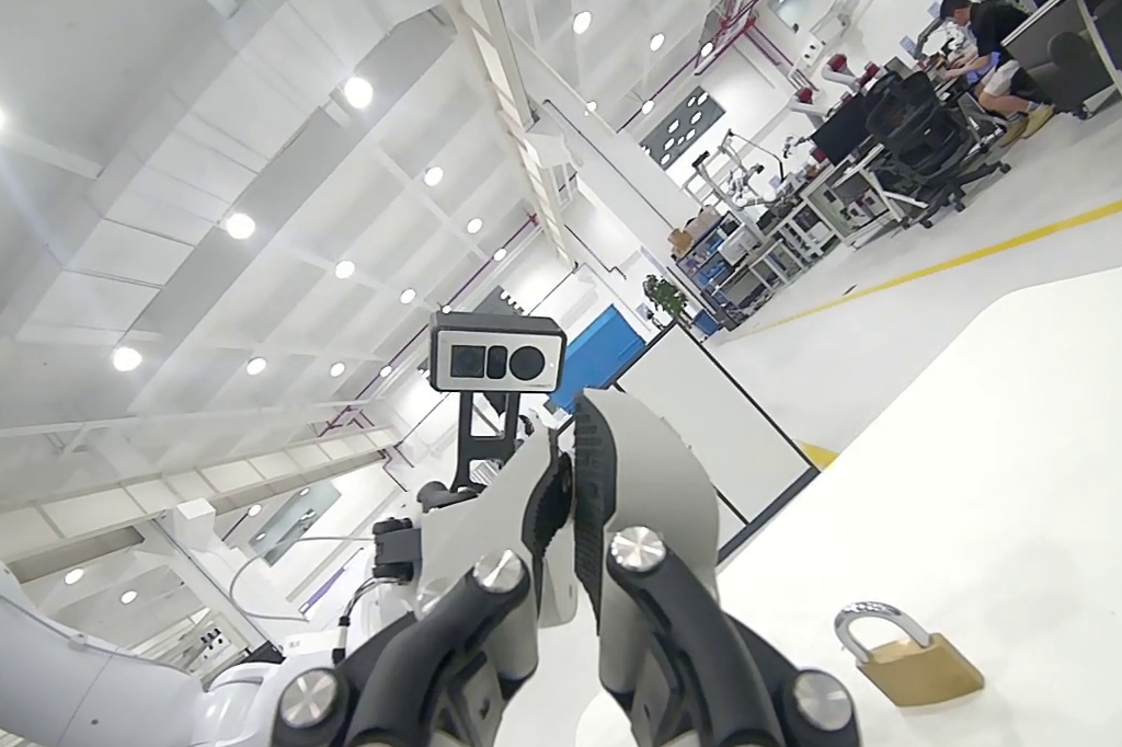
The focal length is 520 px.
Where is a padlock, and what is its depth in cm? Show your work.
Location: (907, 658)
Edge pixels: (850, 604), (950, 700)
Span in pixels = √((950 - 850)² + (700 - 604)²) = 139 px
Real span ≈ 6.3 cm
Distance = focal length · real span / span in pixels = 520 · 6.3 / 139 = 23.6 cm
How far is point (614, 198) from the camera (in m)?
5.20
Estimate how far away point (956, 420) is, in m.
0.40
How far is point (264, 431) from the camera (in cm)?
567.1
